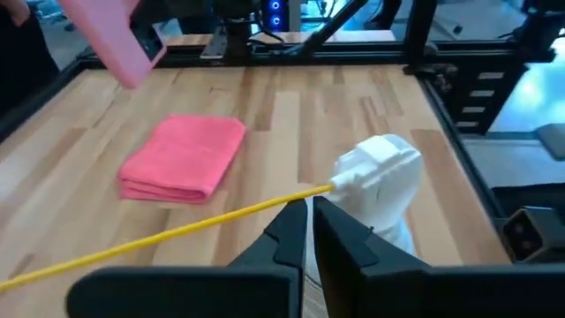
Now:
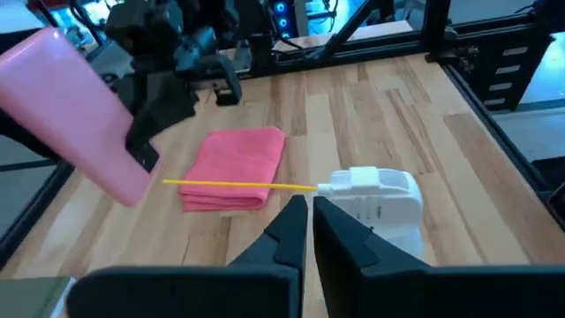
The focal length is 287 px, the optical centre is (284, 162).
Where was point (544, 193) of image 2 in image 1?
[498, 220]
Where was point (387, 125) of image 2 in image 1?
[354, 132]
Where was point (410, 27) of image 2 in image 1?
[393, 37]
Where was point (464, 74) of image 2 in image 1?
[440, 92]
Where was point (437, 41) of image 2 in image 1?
[417, 54]
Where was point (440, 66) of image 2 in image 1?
[416, 80]
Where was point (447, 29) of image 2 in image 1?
[427, 44]
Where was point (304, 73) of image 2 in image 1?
[279, 69]
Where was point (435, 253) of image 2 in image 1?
hidden
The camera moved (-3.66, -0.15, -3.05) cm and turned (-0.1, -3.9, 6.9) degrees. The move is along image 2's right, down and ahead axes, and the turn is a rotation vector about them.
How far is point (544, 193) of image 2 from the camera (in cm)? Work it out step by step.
Same point in image 1: (498, 220)
Lens distortion: small
Without the rotation = (498, 220) rotated by (0.1, 3.9, -6.9) degrees = (536, 194)
Parallax in x = 536 - 544 = -8 px, too small to triangulate
Depth: about 33.9 cm
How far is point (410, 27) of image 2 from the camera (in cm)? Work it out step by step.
Same point in image 1: (393, 37)
Lens distortion: small
Without the rotation = (393, 37) rotated by (0.1, 3.9, -6.9) degrees = (400, 19)
Parallax in x = 400 - 410 = -10 px
Pixels from centre = 400 - 284 = 116 px
Depth = (focal length * move right - pixels from centre * move ahead) / parallax = (287 * (-3.66) - 116 * (-3.05)) / (-10) = (-1050.42 - (-353.8)) / (-10) = -696.62 / (-10) = 69.7 cm
